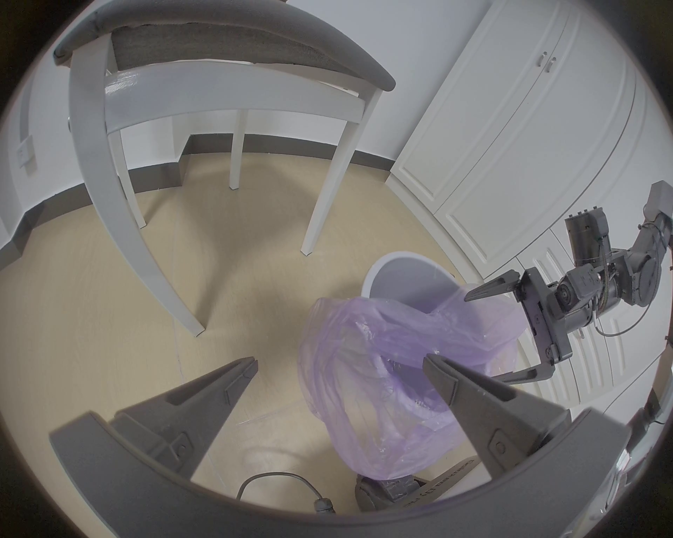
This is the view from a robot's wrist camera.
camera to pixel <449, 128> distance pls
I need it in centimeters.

Its depth is about 64 centimeters.

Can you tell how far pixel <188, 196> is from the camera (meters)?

Maybe 0.47 meters.

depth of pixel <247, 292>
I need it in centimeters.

About 38 centimeters from the camera.

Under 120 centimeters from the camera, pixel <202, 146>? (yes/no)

Yes.

